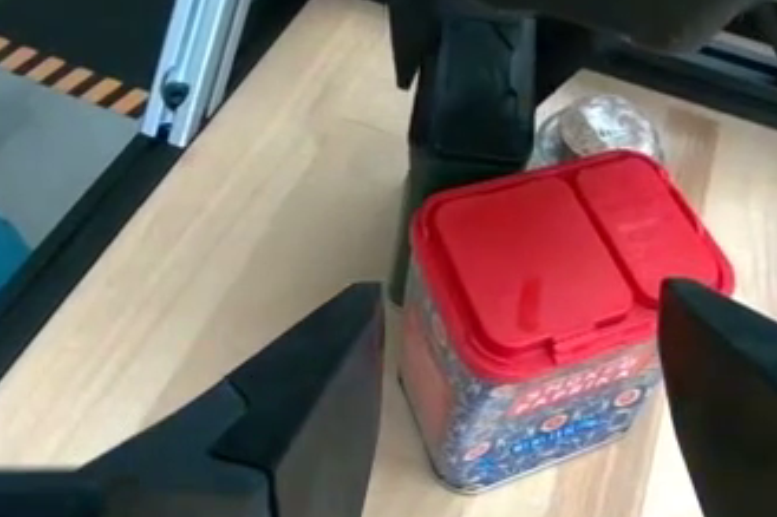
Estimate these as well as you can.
fingers to the red-topped box located at 558,310 forward along the gripper's axis: 4.3 cm
the red-topped box located at 558,310 sideways distance from gripper: right 1.3 cm
